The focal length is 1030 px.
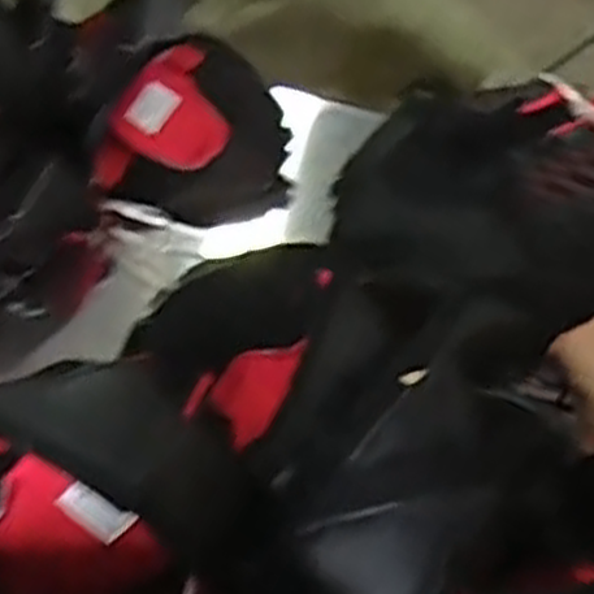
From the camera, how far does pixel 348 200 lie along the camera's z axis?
0.71m

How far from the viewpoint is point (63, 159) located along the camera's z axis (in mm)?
754

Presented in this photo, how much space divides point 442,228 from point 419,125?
7.7 centimetres

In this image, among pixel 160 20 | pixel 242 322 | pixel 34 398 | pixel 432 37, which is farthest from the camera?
pixel 432 37

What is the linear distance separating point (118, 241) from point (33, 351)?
0.341ft

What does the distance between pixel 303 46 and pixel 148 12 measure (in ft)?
2.04

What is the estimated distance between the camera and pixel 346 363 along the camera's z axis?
20.18 inches

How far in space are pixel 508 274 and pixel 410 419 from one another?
0.733 ft

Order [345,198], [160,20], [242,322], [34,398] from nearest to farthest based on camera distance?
1. [34,398]
2. [242,322]
3. [345,198]
4. [160,20]

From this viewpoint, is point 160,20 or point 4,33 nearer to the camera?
point 4,33

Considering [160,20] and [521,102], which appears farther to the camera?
[160,20]

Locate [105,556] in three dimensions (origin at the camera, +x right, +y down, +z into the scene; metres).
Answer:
(-0.095, 0.129, 0.505)

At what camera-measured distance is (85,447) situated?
0.46 meters

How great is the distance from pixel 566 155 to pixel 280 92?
25.7 cm

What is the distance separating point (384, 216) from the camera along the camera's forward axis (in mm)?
691

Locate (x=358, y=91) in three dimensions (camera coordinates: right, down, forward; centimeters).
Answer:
(9.0, -30.3, 152.8)

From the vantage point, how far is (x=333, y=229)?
71.3 cm

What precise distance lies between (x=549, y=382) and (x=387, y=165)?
17.7cm

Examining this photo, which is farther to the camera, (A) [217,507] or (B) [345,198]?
(B) [345,198]

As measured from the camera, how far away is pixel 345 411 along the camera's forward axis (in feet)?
1.63

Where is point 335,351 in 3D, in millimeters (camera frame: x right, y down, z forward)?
(19, 27, 518)

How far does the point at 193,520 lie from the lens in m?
0.47

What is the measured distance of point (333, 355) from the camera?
517 mm
